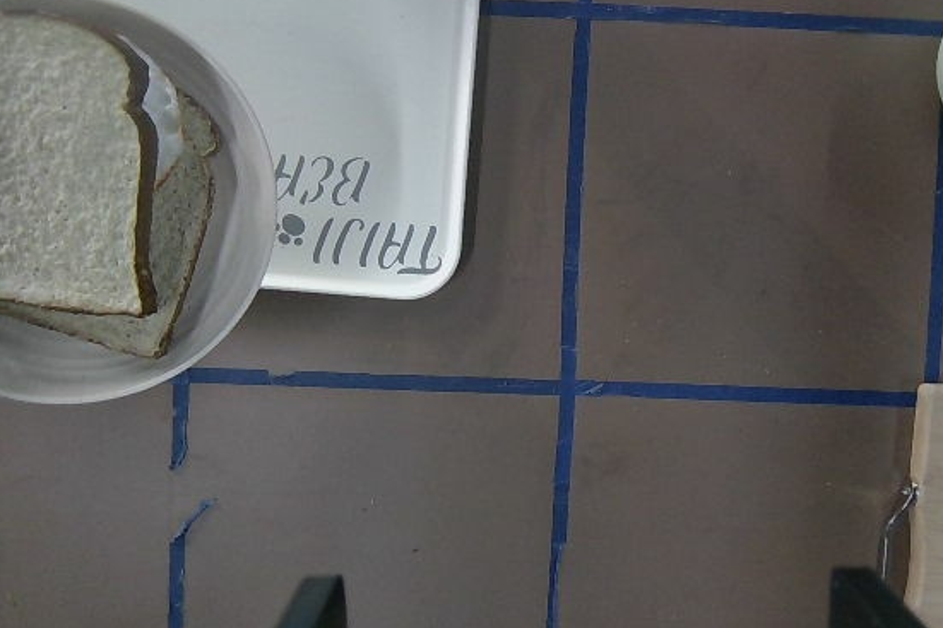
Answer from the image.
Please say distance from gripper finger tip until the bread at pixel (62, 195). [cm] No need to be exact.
28 cm

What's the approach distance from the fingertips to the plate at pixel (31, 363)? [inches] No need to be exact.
8 in

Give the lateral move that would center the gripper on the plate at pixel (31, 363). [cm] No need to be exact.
24 cm to the left

